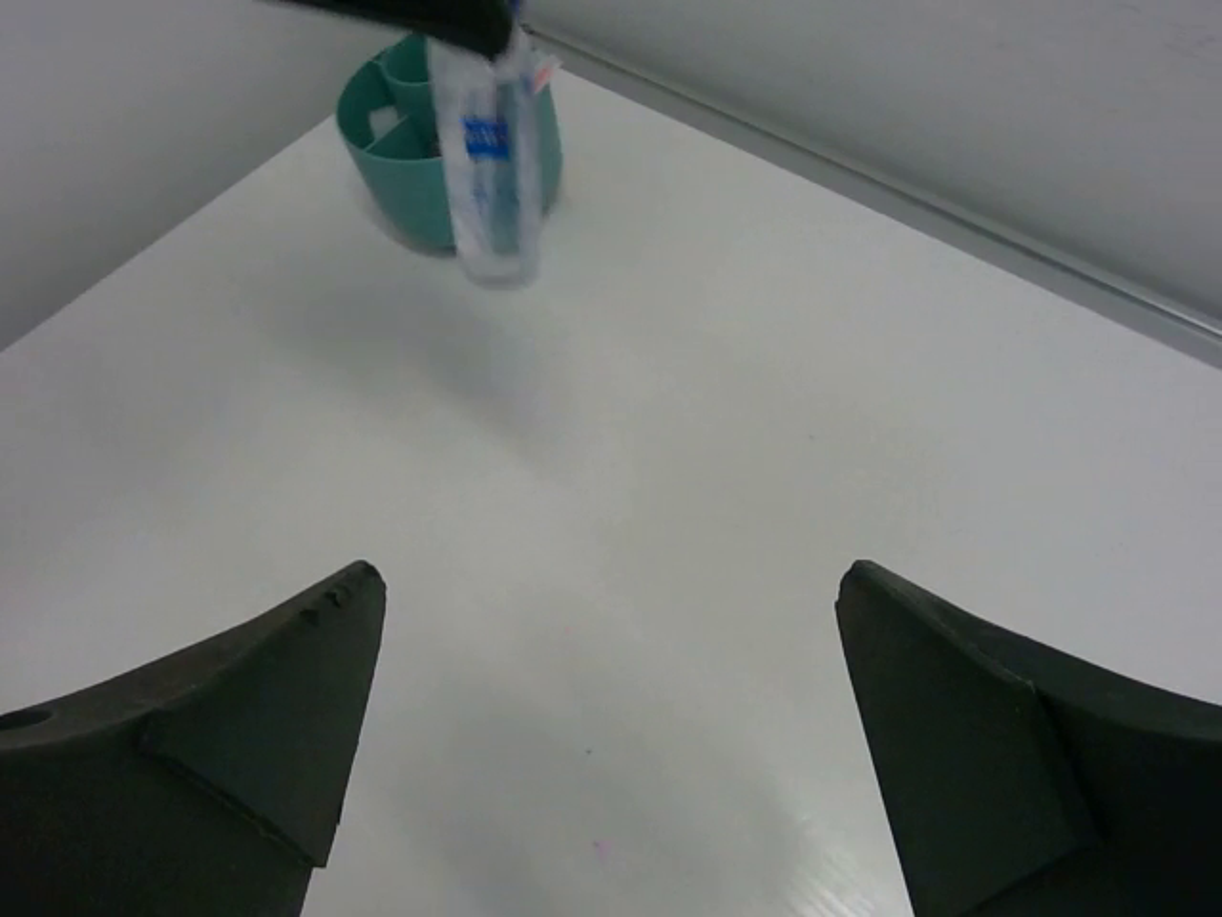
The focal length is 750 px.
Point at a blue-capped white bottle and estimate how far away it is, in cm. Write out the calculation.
Location: (482, 96)
Edge pixels: (442, 160), (538, 154)
Span in the image = sqrt((538 - 442)**2 + (160 - 154)**2) = 96 px
Actual span ~ 3.2 cm
Distance = focal length * actual span / span in the image = 750 * 3.2 / 96 = 25.0 cm
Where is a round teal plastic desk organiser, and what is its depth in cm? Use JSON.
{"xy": [396, 161], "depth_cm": 47.6}
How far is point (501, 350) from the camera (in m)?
0.511
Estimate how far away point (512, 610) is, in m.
0.418
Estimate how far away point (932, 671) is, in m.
0.105
